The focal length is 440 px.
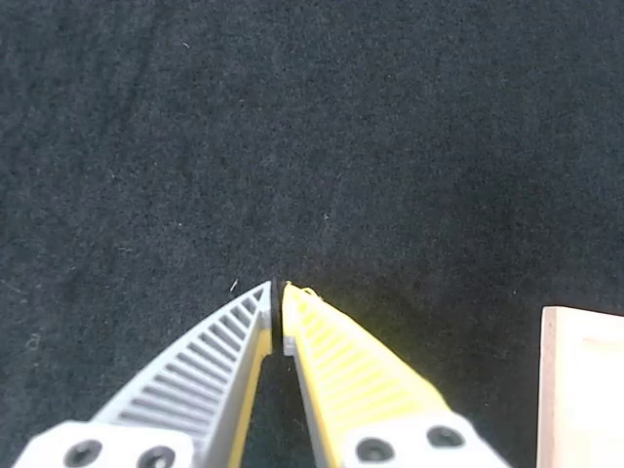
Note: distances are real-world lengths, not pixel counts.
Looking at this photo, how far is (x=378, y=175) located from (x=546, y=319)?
81mm

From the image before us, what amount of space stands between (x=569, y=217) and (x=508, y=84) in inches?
2.39

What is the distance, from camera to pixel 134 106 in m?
0.165

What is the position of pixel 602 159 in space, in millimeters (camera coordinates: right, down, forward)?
(125, -29, 185)

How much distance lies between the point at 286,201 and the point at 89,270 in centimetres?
7.2

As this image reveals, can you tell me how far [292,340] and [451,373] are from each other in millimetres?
71

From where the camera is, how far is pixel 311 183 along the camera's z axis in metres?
0.167

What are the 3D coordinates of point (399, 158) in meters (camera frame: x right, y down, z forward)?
(0.038, -0.027, 0.174)

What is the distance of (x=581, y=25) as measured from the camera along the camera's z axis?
0.653 feet

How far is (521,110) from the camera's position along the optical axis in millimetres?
186

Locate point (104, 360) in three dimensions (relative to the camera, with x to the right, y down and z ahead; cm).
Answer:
(-6.4, 4.3, 14.4)

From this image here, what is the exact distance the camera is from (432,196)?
0.564 feet

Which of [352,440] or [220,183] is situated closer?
[352,440]

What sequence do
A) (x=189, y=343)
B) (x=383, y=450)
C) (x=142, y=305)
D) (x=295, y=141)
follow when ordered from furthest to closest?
(x=295, y=141)
(x=142, y=305)
(x=189, y=343)
(x=383, y=450)

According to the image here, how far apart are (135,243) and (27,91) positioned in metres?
0.069

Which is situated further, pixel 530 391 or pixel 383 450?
pixel 530 391

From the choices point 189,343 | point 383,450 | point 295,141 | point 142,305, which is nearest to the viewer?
point 383,450

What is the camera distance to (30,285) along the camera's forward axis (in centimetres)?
14.6

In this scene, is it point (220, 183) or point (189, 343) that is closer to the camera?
point (189, 343)

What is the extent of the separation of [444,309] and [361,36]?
11.5cm

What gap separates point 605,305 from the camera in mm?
171

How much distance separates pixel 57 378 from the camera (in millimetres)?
141

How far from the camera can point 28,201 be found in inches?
6.01
